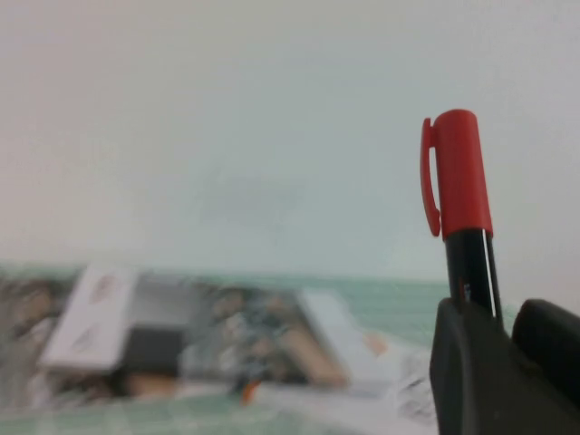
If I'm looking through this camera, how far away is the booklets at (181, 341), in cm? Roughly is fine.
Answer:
approximately 49 centimetres
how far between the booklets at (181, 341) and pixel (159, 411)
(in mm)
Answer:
approximately 84 millimetres
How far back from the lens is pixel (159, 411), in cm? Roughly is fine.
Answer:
approximately 41 centimetres
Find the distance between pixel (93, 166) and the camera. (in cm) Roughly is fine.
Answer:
approximately 62 centimetres
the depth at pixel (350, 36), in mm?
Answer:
approximately 661 millimetres
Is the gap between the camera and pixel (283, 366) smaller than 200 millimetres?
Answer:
no
